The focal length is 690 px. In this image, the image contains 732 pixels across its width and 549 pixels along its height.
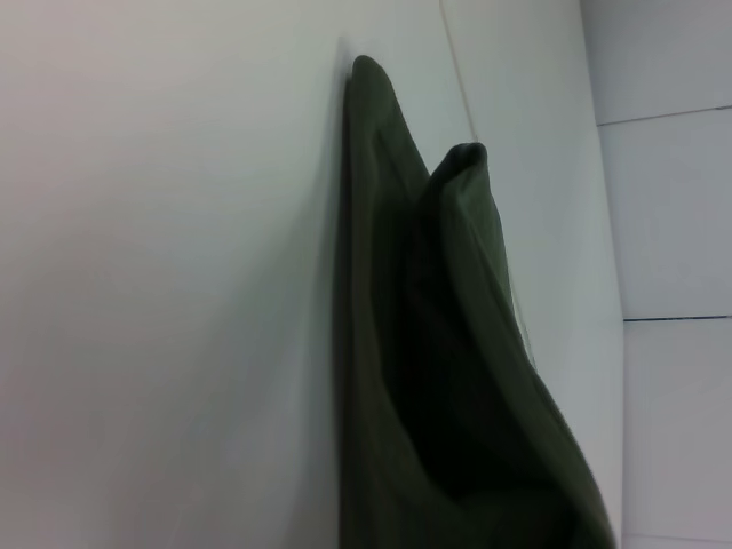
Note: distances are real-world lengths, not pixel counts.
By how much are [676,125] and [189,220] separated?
37.03 inches

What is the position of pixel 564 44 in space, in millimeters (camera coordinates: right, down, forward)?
(206, -235, 702)

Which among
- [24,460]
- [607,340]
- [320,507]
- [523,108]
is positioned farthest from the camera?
[607,340]

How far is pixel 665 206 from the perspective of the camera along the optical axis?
1022 mm

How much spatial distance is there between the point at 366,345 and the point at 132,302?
0.084 m

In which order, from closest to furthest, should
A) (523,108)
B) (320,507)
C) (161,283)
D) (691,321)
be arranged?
(161,283), (320,507), (523,108), (691,321)

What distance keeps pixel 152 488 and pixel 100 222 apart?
50 millimetres

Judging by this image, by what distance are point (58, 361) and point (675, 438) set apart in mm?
1055

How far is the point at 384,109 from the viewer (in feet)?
0.732

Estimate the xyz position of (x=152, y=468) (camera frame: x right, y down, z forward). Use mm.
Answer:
(-38, 35, 130)

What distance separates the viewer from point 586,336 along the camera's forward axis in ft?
2.373

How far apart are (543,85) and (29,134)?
52.5 centimetres

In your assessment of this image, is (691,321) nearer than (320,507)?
No

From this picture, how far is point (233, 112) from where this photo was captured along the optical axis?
16.1cm

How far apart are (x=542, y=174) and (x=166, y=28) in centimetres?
44.0

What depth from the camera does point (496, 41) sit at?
42.1 cm

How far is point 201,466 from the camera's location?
143mm

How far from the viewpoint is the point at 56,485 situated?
11.0cm

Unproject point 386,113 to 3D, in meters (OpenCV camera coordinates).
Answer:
(0.009, -0.053, 0.224)

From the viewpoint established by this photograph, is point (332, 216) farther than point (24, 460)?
Yes

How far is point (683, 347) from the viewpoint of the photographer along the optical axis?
1111 millimetres

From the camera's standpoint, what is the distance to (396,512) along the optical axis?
0.188 m

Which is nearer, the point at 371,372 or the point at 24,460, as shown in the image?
the point at 24,460
